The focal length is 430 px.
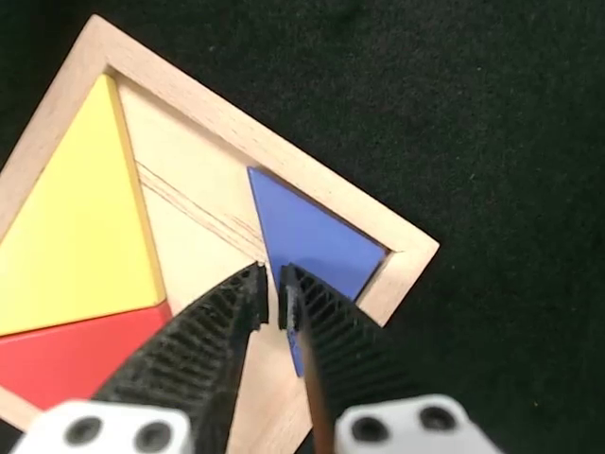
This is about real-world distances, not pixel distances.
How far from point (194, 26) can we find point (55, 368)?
11.4 centimetres

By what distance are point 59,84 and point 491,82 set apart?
0.429 feet

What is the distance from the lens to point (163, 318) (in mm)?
134

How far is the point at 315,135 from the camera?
0.135 metres

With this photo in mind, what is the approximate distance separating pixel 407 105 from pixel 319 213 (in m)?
0.044

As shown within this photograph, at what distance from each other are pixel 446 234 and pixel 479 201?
0.015 metres

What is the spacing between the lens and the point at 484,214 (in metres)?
0.139

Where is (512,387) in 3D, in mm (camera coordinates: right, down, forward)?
(73, 56, 145)

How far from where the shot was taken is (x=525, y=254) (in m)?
0.141

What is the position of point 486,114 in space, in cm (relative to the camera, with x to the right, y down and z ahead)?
(6.0, -3.3, 13.6)

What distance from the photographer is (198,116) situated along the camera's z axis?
0.421ft

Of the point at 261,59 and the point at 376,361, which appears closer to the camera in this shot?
the point at 376,361

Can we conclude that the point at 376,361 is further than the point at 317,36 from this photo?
No

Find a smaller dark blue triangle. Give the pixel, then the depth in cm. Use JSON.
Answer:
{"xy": [312, 241], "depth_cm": 13.3}

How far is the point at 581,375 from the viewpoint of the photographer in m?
0.145

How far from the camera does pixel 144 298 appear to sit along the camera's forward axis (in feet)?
0.435

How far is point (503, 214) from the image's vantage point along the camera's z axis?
0.457 feet

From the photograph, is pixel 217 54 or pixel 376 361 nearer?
pixel 376 361
